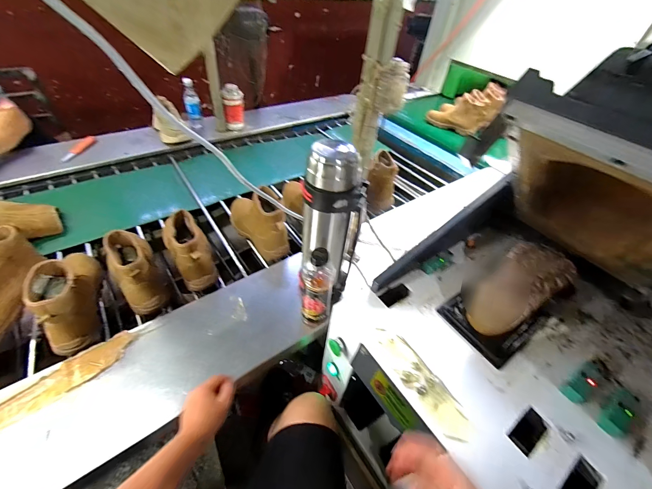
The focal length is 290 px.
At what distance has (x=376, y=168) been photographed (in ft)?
3.419

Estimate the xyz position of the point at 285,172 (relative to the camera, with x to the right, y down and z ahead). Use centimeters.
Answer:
(-18.5, -32.5, 129.9)

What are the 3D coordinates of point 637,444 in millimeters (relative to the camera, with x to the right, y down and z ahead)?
(491, 315, 453)

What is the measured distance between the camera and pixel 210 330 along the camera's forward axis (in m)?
0.674

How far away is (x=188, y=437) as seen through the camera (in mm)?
438

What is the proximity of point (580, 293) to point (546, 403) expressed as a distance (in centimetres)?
29.5

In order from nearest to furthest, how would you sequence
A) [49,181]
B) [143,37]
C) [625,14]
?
1. [143,37]
2. [49,181]
3. [625,14]

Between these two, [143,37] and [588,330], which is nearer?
[143,37]

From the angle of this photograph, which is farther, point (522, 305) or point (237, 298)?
point (237, 298)

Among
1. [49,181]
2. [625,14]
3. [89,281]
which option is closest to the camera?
[89,281]

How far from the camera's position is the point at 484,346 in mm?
540

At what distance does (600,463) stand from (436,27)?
2.312 m

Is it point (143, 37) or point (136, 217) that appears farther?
point (136, 217)

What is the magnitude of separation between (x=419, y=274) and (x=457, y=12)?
190.5cm

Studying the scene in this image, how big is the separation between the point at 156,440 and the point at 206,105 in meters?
1.281

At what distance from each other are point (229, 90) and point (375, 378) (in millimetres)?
1293

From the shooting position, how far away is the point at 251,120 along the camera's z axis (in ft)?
4.994

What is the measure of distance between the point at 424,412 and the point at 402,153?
1.272m

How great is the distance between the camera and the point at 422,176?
1282 mm

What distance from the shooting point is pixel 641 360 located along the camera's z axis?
550 millimetres

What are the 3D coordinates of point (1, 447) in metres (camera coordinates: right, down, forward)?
(-0.549, 0.343, 0.487)

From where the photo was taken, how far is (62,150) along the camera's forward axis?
3.638ft

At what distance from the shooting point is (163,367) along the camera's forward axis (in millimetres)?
614
